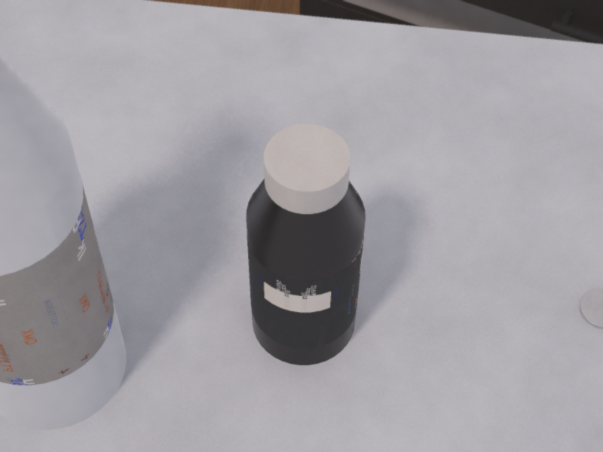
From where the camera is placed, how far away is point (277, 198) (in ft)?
1.21

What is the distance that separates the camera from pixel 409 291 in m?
0.47

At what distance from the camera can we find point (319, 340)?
0.43m

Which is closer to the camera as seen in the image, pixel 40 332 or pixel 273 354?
pixel 40 332

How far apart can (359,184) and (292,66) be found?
0.08 m

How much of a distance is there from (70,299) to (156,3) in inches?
9.85

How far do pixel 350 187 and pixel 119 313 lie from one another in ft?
0.44

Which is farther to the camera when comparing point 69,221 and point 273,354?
point 273,354

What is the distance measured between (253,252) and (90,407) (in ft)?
0.32

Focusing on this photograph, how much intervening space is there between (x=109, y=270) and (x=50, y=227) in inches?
5.59

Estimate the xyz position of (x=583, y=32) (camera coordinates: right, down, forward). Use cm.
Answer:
(29.4, -20.1, 110.8)

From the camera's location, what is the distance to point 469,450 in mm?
426

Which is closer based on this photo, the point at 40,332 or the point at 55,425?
the point at 40,332

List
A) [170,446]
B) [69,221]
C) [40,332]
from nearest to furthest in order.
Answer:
[69,221] < [40,332] < [170,446]

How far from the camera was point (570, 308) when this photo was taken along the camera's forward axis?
46.5 cm

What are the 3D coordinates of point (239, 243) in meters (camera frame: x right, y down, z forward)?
(-0.028, 0.008, 0.483)

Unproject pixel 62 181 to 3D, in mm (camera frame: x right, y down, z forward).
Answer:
(-74, -14, 329)

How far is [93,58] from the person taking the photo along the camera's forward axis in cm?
54.8

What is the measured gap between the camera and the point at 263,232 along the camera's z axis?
384 millimetres

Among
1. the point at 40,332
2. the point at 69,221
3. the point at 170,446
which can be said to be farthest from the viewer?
the point at 170,446

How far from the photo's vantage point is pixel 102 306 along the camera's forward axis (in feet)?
1.30

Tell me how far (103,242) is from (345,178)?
158mm

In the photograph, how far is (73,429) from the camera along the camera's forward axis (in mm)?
430
